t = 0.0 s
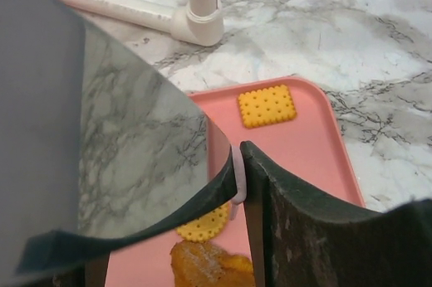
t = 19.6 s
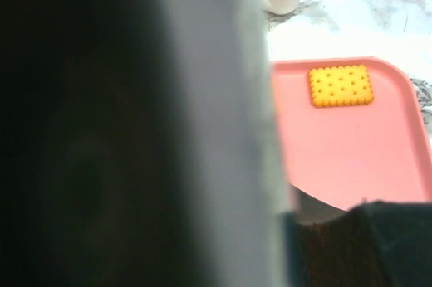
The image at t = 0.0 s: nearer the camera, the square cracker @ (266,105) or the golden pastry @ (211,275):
The golden pastry.
